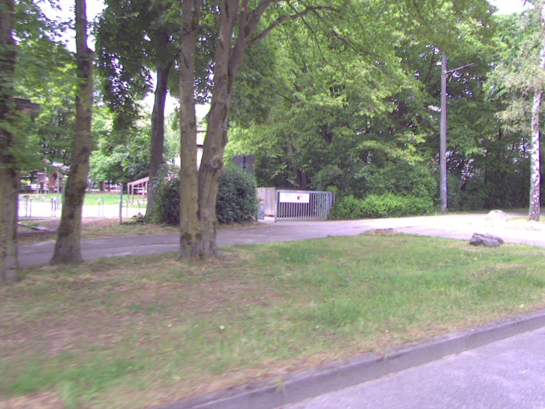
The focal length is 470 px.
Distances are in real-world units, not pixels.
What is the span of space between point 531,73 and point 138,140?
14216 mm

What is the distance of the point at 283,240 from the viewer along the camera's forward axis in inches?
462

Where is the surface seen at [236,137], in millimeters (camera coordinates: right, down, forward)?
(-1965, -3608, 26117)

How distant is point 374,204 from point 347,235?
8304mm

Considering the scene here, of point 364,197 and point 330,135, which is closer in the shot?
point 364,197

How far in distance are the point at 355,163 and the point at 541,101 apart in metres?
8.56

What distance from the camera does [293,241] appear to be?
11.5 m

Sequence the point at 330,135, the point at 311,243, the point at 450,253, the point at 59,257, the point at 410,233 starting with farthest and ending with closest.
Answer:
1. the point at 330,135
2. the point at 410,233
3. the point at 311,243
4. the point at 450,253
5. the point at 59,257

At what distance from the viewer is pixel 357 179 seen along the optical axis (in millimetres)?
23260

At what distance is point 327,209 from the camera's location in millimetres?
22108

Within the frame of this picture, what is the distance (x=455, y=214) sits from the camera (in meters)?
22.5

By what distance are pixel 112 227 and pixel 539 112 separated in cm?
1800

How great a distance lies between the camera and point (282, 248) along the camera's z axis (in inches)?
387

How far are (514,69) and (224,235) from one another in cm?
1437

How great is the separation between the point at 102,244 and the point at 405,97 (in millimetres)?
17928

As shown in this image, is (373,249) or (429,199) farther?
(429,199)

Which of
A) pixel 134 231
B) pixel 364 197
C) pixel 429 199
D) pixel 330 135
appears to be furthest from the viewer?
pixel 330 135

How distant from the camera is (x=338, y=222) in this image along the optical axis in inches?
709

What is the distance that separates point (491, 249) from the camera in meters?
9.74

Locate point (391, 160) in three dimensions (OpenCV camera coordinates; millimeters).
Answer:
(5560, -1999, 22038)

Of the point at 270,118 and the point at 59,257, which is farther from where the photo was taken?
the point at 270,118

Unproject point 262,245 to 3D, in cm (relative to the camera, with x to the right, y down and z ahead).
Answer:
(-24, 89, 1092)

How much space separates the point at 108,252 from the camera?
387 inches
